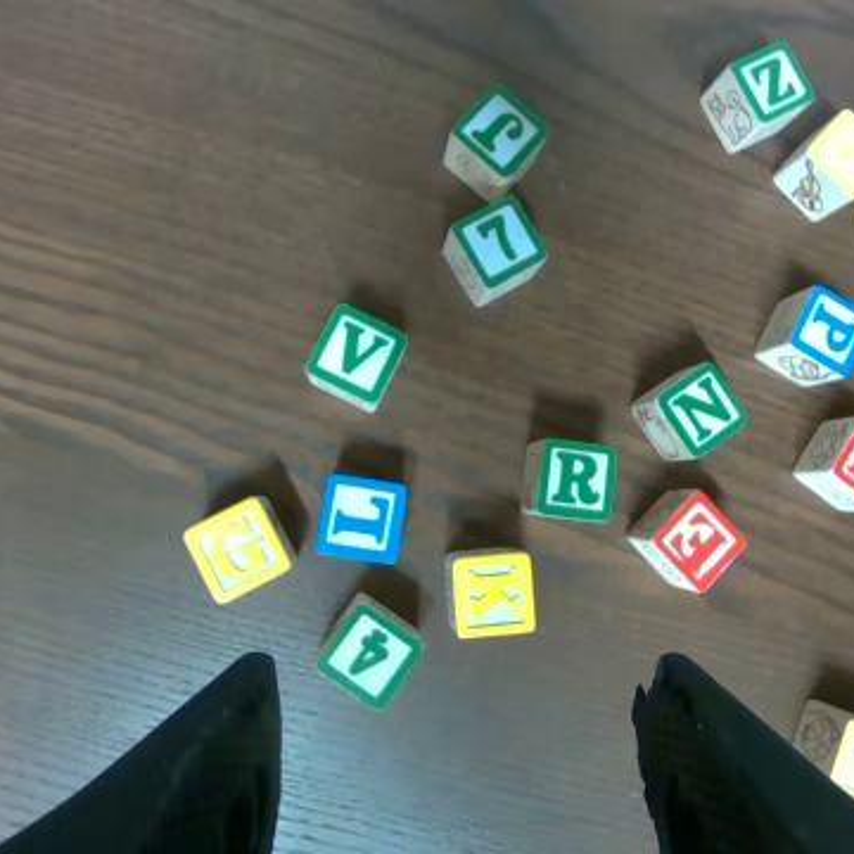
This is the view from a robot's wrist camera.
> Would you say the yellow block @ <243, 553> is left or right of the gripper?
Left.
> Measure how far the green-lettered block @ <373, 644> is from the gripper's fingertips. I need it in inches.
Roughly 7.7 inches.
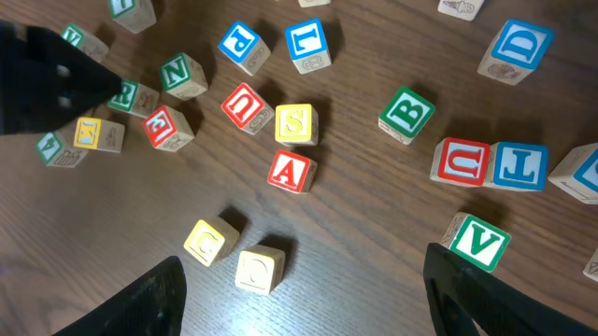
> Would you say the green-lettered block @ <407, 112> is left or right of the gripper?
Right.
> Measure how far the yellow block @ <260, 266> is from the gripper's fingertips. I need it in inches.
Roughly 6.1 inches.
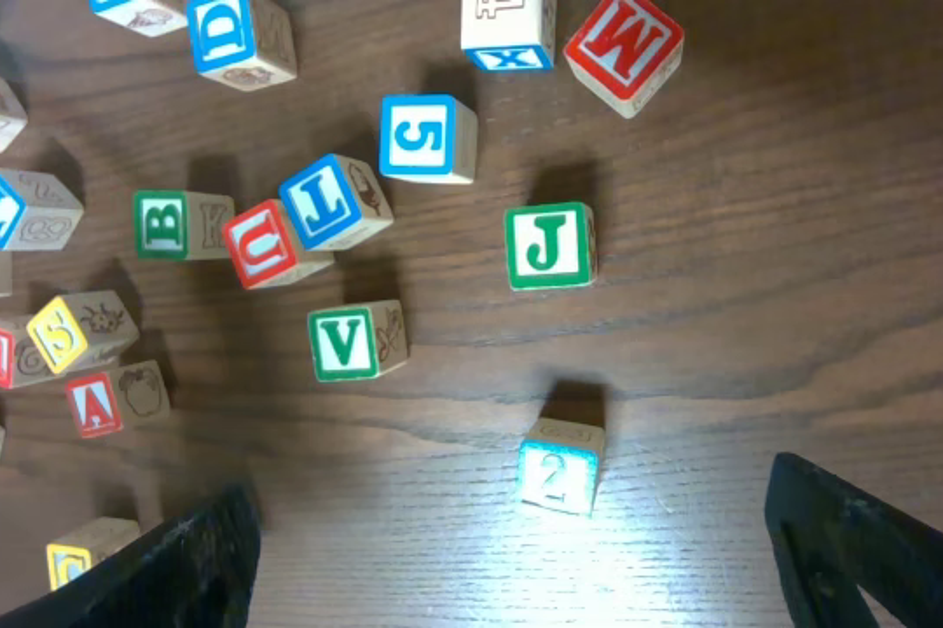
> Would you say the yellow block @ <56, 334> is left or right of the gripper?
Left.
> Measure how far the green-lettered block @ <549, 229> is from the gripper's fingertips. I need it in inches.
Roughly 5.1 inches.
